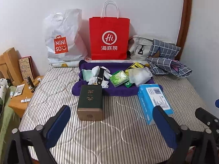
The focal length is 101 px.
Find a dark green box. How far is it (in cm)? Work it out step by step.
Pixel: (91, 102)
Opposite edges: (77, 103), (102, 102)
Size in the image = sqrt((102 - 77)^2 + (103 - 102)^2) = 25 px
True size ≈ 8.0 cm
Distance from the camera = focal length * true size / size in the image = 101 * 8.0 / 25 = 32.3 cm
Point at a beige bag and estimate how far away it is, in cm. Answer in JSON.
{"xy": [138, 48], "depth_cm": 61.9}
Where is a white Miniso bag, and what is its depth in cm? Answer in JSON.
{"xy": [62, 39], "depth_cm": 47.5}
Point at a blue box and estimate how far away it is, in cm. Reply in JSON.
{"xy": [154, 101], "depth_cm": 32.3}
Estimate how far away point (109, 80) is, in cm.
48.8
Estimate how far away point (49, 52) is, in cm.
51.4
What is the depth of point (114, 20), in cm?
49.2
